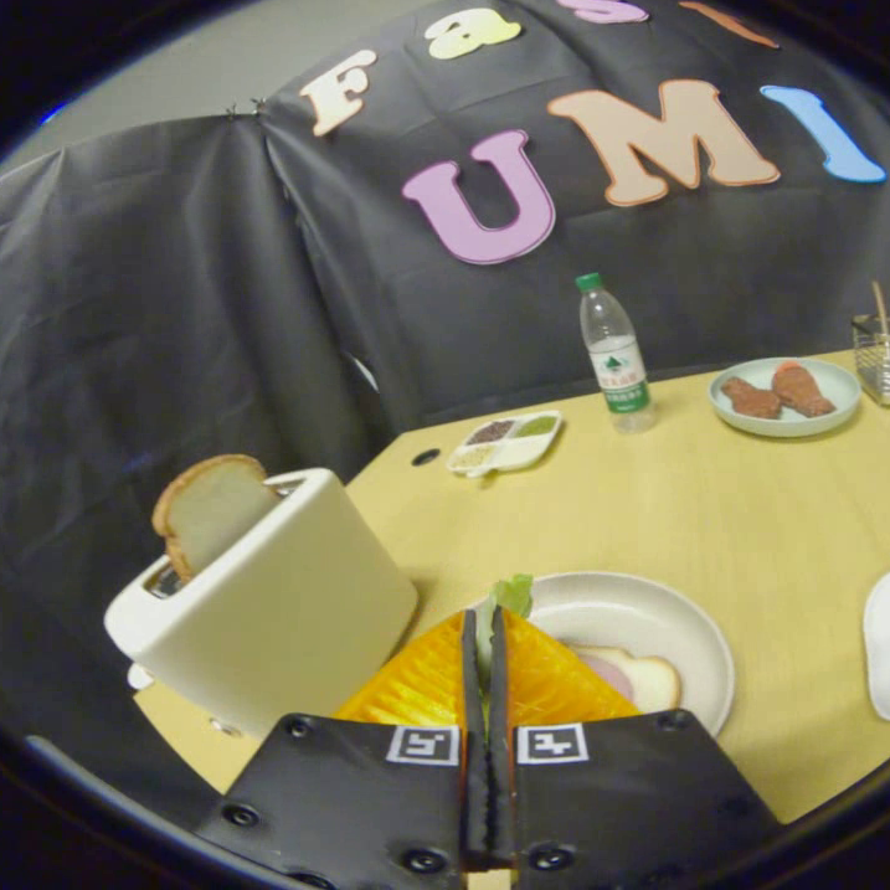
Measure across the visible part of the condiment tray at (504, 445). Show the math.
Real size ≈ 17.4 cm
Edge pixels: (452, 456), (557, 434)
Size in pixels = √((557 - 452)² + (456 - 434)²) = 107 px
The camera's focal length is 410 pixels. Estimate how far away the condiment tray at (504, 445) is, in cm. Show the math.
Distance = focal length · real size / size in pixels = 410 · 17.4 / 107 = 66.7 cm
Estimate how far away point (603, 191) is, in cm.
61.7
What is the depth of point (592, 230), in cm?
68.7
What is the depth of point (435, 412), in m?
1.078
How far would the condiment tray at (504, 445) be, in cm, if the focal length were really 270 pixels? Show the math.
Distance = focal length · real size / size in pixels = 270 · 17.4 / 107 = 43.9 cm
